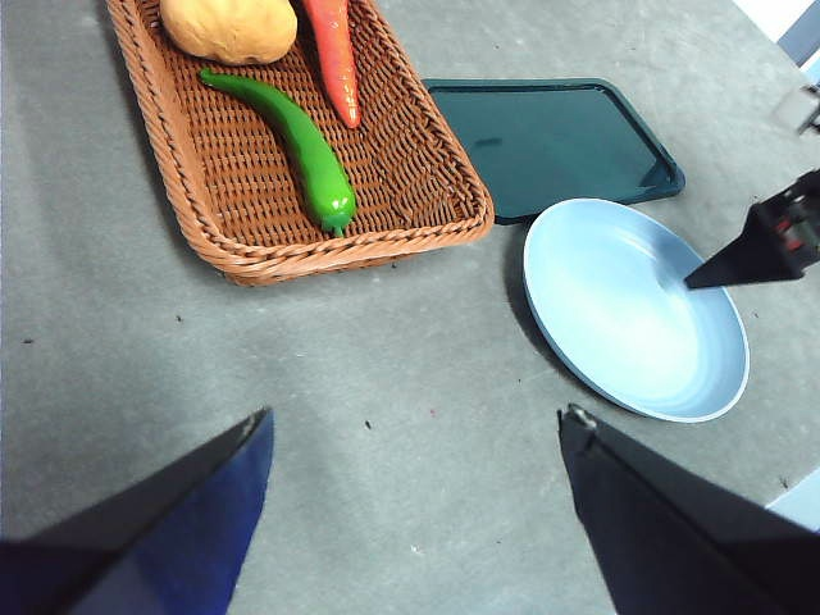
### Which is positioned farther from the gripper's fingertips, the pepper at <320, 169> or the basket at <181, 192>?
pepper

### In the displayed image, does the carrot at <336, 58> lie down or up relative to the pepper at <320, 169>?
up

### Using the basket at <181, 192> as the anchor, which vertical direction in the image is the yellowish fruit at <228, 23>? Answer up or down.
up

